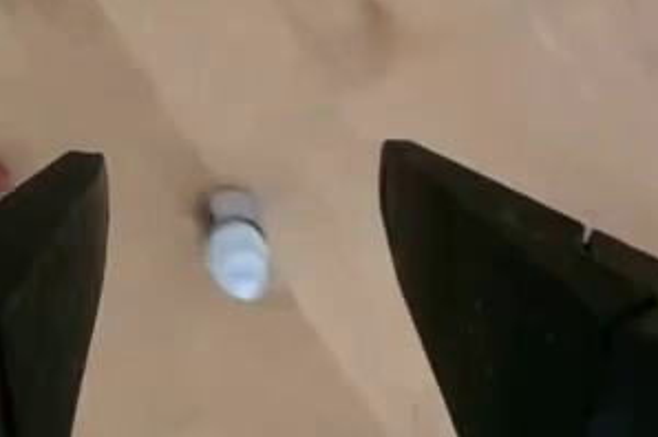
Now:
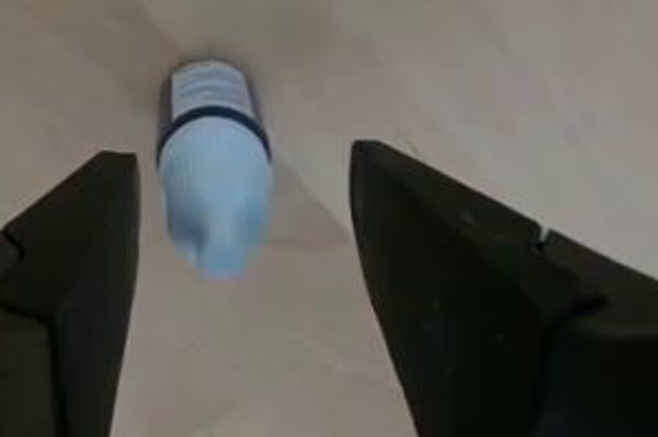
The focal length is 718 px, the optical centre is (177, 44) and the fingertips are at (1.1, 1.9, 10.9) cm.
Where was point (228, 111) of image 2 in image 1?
[249, 219]
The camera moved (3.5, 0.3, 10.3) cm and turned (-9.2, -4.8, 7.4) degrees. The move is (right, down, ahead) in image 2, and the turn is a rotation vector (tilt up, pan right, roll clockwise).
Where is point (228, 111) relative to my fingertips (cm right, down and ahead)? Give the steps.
Match in image 1: (249, 219)
Lens distortion: small
With the camera's turn undone = (249, 219) rotated by (9.2, 4.8, -7.4) degrees = (322, 88)
Parallax in x = 322 - 228 = 94 px
Pixels from centre = 322 - 177 = 145 px
Depth = (focal length * move right - pixels from centre * move ahead) / parallax = (718 * 3.5 - 145 * 10.3) / 94 = (2513 - 1493.5) / 94 = 1019.5 / 94 = 10.8 cm
Right of the camera = (x - centre x) * depth / focal length = (228 - 177) * 10.8 / 718 = 0.8 cm
Down from the camera = (y - centre y) * depth / focal length = (111 - 44) * 10.8 / 718 = 1.0 cm
From the fingertips = (right, down, depth) - fingertips = (0.8, 1.0, 10.8) - (1.1, 1.9, 10.9) = (-0.3, -0.9, -0.1) cm
Between the fingers? yes
